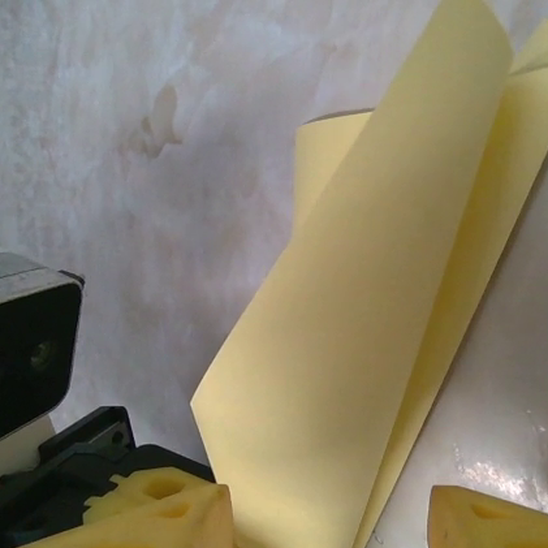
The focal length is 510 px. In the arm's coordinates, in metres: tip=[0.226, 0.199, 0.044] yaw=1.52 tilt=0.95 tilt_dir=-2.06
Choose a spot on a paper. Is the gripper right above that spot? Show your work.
Paper: at (311, 475)
Where the gripper would land: (450, 466)
Gap right in the image: about -0.021 m
Gap up in the image: about -0.002 m
Image right, in the arm's axes = (cos(yaw), sin(yaw)) = (cos(1.52), sin(1.52)) = (0.051, 0.999)
Image up, in the arm's axes = (-sin(yaw), cos(yaw)) = (-0.999, 0.051)
Move = gap right * image right + gap up * image up = -0.021 * (0.051, 0.999) + (-0.002) * (-0.999, 0.051) = (0.001, -0.021) m
Goal = tip + move = (0.226, 0.199) + (0.001, -0.021) = (0.227, 0.178) m
Length of the move = sqrt(0.001^2 + (-0.021)^2) = 0.021 m
Lined up (within 0.02 m)? 0.021 >= 0.02, so no
